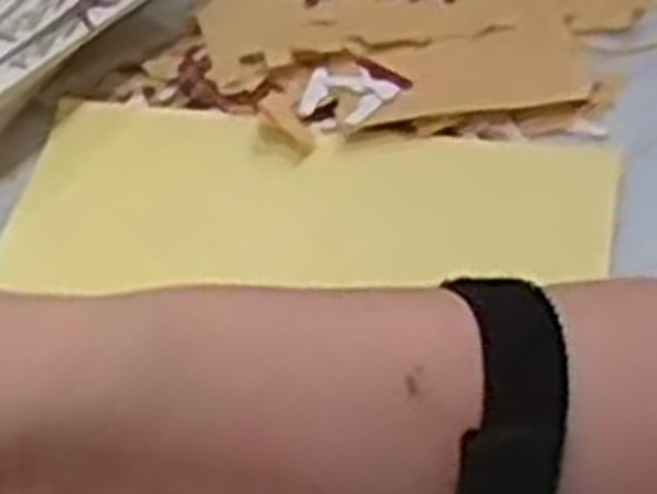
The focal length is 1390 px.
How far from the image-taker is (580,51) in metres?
0.553

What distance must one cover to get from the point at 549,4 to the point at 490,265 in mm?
113

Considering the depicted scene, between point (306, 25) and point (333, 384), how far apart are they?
0.295 metres

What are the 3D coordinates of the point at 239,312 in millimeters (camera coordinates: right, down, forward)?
(-19, 14, 296)

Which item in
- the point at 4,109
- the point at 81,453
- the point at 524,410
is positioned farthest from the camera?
the point at 4,109

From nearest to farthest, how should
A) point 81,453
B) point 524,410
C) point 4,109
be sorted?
1. point 81,453
2. point 524,410
3. point 4,109

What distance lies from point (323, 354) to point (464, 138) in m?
0.241

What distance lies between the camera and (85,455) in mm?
273

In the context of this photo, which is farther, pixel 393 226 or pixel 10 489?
pixel 393 226

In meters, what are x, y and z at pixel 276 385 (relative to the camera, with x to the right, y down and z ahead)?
(-0.011, 0.029, 0.290)

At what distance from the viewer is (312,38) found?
0.554 meters

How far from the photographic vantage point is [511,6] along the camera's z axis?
56.7 cm

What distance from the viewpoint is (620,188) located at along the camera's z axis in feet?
1.685

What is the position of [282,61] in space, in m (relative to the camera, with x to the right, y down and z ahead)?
(-0.017, -0.072, 0.543)

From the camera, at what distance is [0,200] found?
0.530 metres

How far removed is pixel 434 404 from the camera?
292 mm

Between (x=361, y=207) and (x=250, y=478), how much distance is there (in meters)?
0.259

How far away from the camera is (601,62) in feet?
1.785

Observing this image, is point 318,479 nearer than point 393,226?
Yes

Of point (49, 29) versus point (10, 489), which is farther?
point (49, 29)

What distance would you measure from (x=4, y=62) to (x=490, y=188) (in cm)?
18.1

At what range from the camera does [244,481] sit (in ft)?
0.943

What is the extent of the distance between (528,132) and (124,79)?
0.535 feet
